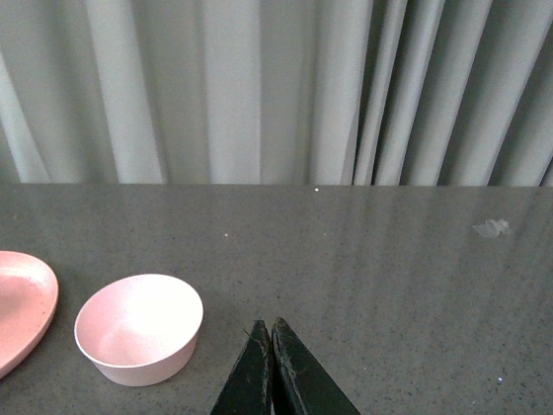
To fit around the bowl, the fingers should spread 12 cm.
The distance between the camera and the bowl comes out to 42 cm.
